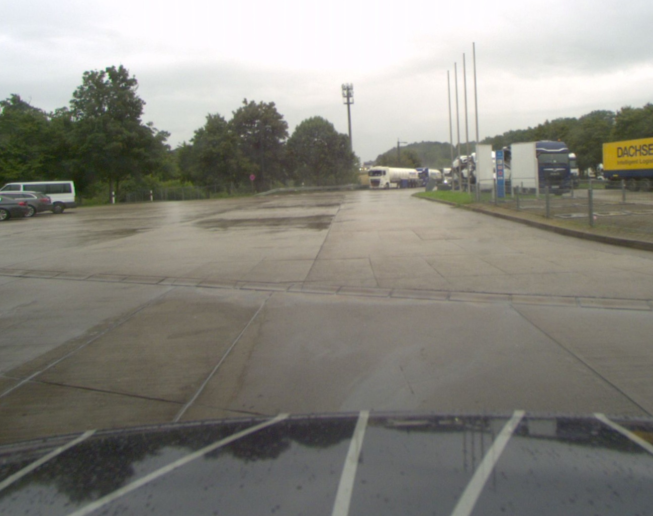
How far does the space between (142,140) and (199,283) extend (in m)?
41.1

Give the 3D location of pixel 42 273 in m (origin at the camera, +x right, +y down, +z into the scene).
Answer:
(-5.35, 0.23, 9.36)

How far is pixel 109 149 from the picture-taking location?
4164 cm

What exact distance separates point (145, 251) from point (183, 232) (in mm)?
4118

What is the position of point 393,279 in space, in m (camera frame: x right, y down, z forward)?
(1.12, 0.33, 7.56)

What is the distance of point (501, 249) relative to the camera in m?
9.80

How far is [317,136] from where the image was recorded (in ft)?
206

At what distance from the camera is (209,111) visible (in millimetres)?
55230

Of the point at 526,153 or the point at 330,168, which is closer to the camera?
the point at 526,153

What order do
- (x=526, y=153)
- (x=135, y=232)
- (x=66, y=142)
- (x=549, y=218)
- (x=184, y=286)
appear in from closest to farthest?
(x=184, y=286) → (x=549, y=218) → (x=135, y=232) → (x=526, y=153) → (x=66, y=142)

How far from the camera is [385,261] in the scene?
30.0ft

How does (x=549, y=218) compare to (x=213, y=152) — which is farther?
(x=213, y=152)

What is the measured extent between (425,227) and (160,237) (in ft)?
27.2

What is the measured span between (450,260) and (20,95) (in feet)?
295

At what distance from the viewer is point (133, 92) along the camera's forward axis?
42789mm

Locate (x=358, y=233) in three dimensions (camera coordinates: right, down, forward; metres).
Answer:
(0.98, -0.76, 13.67)

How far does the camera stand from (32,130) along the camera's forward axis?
39.7 m

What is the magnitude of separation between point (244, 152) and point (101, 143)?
17.1 meters

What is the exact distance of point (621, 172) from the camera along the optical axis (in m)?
33.5

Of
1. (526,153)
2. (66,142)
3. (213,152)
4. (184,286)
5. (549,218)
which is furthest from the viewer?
(213,152)

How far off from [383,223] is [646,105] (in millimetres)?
53087

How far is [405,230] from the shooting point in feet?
45.7

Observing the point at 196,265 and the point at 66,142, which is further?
the point at 66,142
